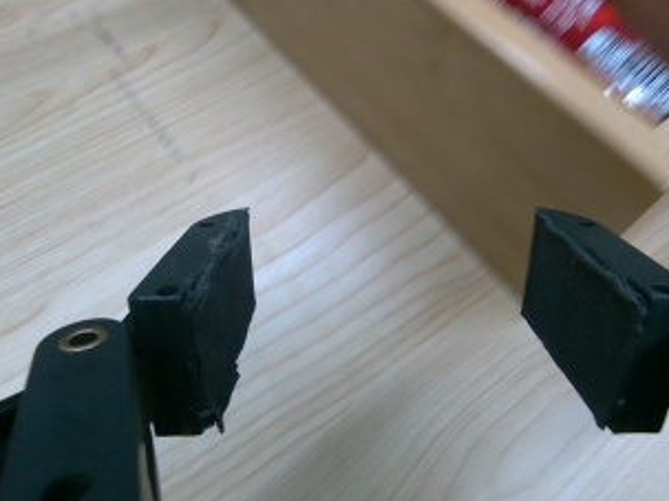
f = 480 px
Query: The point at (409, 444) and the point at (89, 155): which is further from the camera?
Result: the point at (89, 155)
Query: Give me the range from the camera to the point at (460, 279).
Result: 6.5 inches
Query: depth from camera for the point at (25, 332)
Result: 6.1 inches
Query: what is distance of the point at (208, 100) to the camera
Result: 8.1 inches
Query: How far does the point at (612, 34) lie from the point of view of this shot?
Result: 5.8 inches
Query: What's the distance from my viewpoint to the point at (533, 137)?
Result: 4.7 inches
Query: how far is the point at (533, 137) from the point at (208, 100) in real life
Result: 5.5 inches
